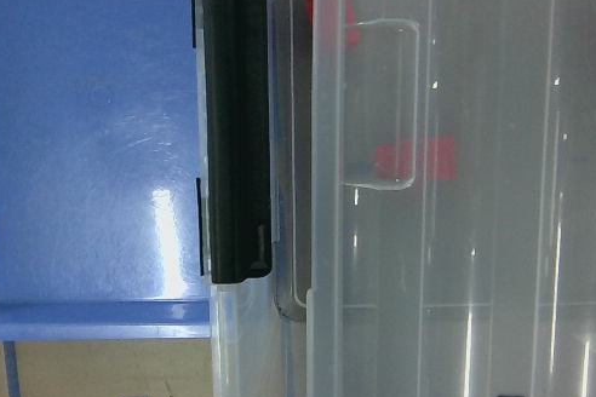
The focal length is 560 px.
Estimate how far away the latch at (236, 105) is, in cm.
28.9
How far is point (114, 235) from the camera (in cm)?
47.0
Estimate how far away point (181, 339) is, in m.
0.480
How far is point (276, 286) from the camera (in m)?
0.472
